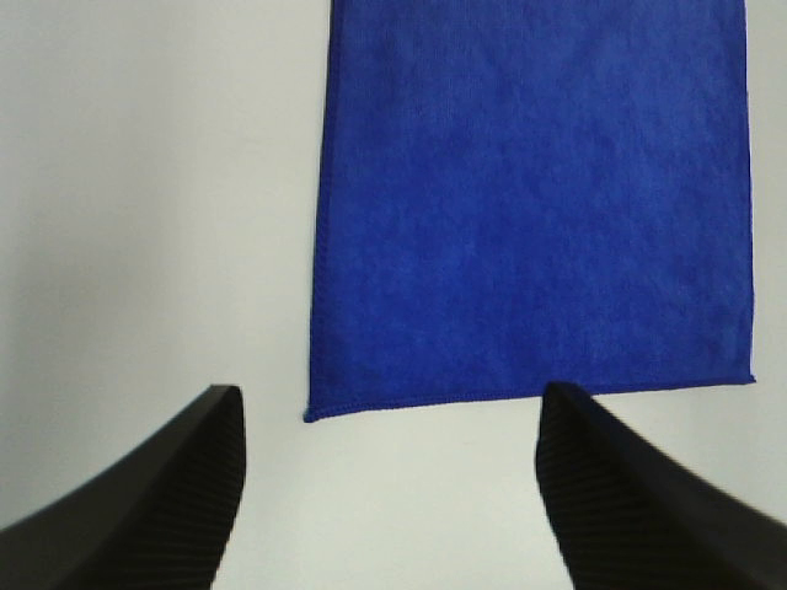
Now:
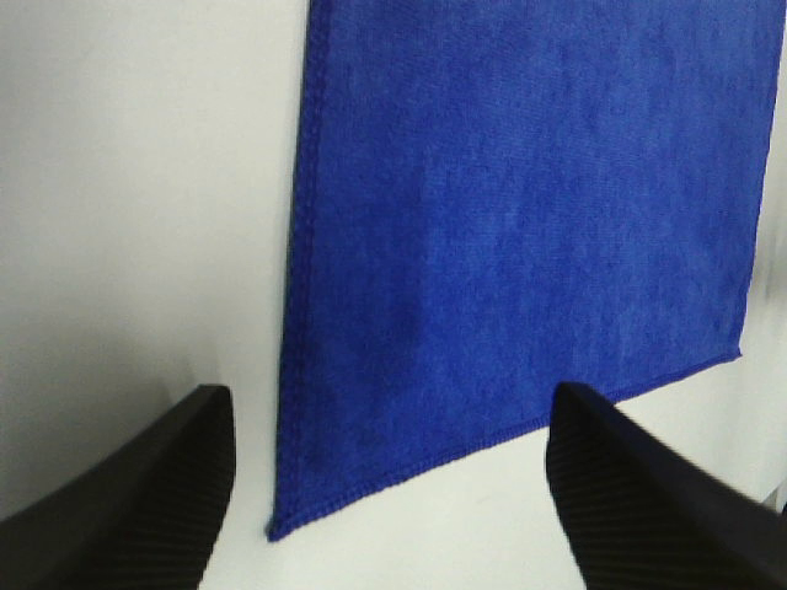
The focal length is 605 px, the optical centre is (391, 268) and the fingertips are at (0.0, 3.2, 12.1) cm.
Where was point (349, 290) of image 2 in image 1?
[351, 283]
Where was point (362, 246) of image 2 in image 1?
[359, 258]
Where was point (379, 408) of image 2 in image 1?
[376, 356]
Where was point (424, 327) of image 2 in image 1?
[406, 311]
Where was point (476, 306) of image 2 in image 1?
[447, 303]
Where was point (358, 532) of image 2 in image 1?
[364, 433]
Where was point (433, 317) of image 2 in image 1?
[412, 306]
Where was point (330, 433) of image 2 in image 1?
[342, 364]
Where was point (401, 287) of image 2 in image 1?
[387, 284]
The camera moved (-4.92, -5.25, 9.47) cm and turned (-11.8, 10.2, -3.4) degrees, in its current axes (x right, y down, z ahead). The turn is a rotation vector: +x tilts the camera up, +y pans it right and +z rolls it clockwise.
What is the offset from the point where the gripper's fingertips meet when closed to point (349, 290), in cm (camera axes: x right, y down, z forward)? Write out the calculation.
Match in image 1: (351, 283)
Lens distortion: small
Corrected for the turn = (351, 283) rotated by (11.8, -10.2, 3.4) degrees = (241, 150)
Shift in y = 150 − 290 = -140 px
Pixels from centre = 150 − 268 = -118 px
Depth = (focal length × move down − pixels from centre × move ahead) / shift = (605 × (-5.25) − (-118) × 9.47) / (-140) = (-3176.25 − (-1117.46)) / (-140) = -2058.79 / (-140) = 14.7 cm
Right of the camera = (x − centre x) × depth / focal length = (349 − 391) × 14.7 / 605 = -1.0 cm
Down from the camera = (y − centre y) × depth / focal length = (290 − 268) × 14.7 / 605 = 0.5 cm
From the fingertips = (right, down, depth) − fingertips = (-1.0, 0.5, 14.7) − (0.0, 3.2, 12.1) = (-1.0, -2.7, 2.6) cm
Is that point where the fingertips would close? no
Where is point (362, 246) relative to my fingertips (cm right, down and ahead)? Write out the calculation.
Match in image 1: (359, 258)
Lens distortion: small
Corrected for the turn = (359, 258) rotated by (11.8, -10.2, 3.4) degrees = (251, 124)
Shift in y = 124 − 246 = -122 px
Pixels from centre = 124 − 268 = -144 px
Depth = (focal length × move down − pixels from centre × move ahead) / shift = (605 × (-5.25) − (-144) × 9.47) / (-122) = (-3176.25 − (-1363.68)) / (-122) = -1812.57 / (-122) = 14.9 cm
Right of the camera = (x − centre x) × depth / focal length = (362 − 391) × 14.9 / 605 = -0.7 cm
Down from the camera = (y − centre y) × depth / focal length = (246 − 268) × 14.9 / 605 = -0.5 cm
From the fingertips = (right, down, depth) − fingertips = (-0.7, -0.5, 14.9) − (0.0, 3.2, 12.1) = (-0.7, -3.7, 2.8) cm
Is that point where the fingertips would close? no
